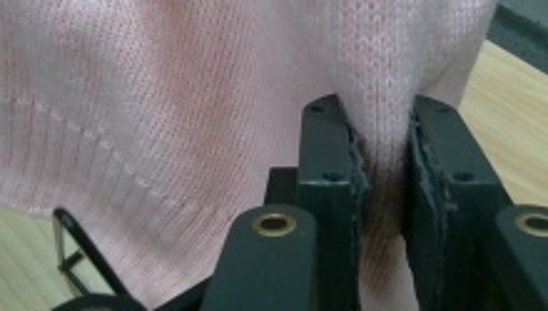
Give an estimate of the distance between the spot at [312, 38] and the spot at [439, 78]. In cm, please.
3.5 centimeters.
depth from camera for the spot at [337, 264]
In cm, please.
8.1 centimeters.
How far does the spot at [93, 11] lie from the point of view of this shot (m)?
0.152 meters.
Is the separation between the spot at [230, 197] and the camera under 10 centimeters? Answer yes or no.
No.
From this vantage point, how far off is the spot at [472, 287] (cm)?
8.0 centimeters.
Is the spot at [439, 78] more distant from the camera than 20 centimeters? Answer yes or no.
No.
